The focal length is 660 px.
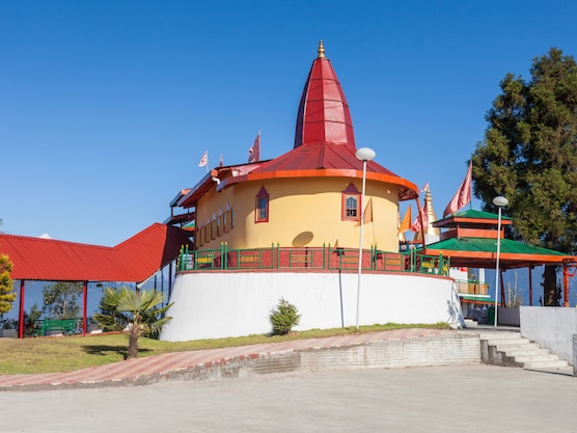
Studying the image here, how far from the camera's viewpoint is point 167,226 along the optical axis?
121 ft

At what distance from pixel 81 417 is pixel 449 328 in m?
15.5

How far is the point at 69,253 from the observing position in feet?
95.1

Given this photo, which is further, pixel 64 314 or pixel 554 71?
pixel 64 314

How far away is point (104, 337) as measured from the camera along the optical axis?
2552 cm

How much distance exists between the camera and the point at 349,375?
16865mm

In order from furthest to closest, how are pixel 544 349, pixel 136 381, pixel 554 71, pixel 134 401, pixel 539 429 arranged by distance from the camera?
pixel 554 71 → pixel 544 349 → pixel 136 381 → pixel 134 401 → pixel 539 429

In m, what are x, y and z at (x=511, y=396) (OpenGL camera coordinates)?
(4.74, -3.82, -14.12)

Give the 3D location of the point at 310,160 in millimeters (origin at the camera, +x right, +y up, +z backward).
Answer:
(894, 2247, -26482)

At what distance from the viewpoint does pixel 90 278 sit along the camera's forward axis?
28.4 meters

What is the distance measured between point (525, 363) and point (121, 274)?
18736 millimetres

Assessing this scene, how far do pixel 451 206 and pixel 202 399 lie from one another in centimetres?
2155

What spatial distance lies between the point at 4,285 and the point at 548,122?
28.1 m

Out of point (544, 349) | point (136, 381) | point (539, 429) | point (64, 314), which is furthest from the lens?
point (64, 314)

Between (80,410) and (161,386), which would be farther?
(161,386)

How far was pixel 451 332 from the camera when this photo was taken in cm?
2079

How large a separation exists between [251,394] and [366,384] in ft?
9.92

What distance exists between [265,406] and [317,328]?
10.1 meters

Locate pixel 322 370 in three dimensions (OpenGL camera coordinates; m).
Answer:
(0.90, -4.09, -17.59)

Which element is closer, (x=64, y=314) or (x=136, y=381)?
(x=136, y=381)

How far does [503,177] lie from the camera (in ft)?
117

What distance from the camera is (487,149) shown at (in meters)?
36.6

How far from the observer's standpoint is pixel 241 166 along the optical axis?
26.8m
